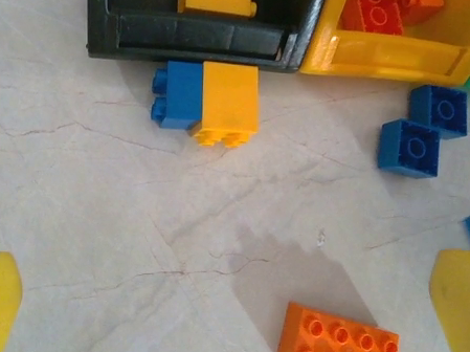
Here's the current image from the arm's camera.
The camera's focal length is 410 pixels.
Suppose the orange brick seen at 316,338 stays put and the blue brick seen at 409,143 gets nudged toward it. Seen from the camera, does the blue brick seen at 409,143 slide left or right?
left
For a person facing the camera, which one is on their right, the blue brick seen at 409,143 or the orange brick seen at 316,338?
the orange brick
